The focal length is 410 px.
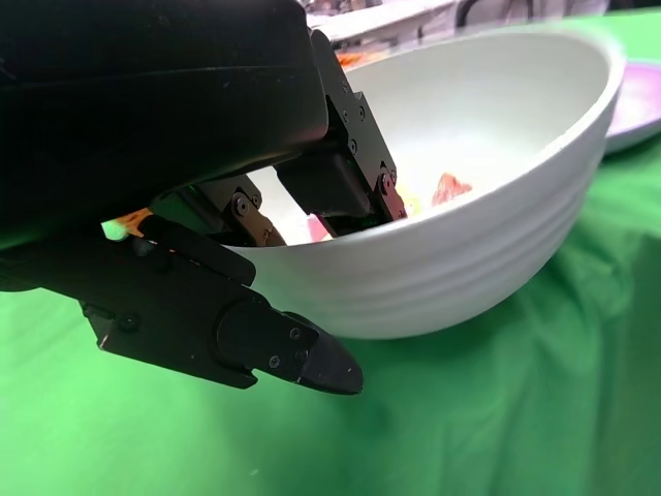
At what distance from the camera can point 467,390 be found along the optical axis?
0.550ft

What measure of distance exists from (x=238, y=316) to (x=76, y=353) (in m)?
0.210

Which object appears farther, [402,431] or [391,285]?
[402,431]

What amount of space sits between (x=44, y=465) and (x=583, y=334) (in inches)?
10.06

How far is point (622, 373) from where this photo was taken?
15.9cm

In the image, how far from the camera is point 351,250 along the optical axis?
0.127 m

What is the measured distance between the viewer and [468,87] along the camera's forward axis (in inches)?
9.53

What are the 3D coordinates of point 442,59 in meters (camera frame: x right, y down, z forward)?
(0.064, -0.116, 0.245)

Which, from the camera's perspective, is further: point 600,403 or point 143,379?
point 143,379

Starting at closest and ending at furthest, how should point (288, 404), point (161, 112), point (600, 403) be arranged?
point (161, 112) → point (600, 403) → point (288, 404)

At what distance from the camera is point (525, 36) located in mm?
203

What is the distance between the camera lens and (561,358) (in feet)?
0.553

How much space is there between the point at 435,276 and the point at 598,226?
0.151m

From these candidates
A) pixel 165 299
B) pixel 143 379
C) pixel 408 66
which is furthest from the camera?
pixel 408 66

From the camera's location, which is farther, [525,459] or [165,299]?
[525,459]

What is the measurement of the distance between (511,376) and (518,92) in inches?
5.93

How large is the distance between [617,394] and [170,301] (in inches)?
6.42

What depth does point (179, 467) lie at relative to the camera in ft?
0.564

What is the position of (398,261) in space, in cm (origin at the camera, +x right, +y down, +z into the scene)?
(1.9, 0.4, 12.9)

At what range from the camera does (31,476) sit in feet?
0.613

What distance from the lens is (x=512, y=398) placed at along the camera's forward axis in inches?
6.28

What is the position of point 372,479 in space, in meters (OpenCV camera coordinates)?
(0.013, 0.085, 0.149)

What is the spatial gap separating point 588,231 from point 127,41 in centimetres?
23.5
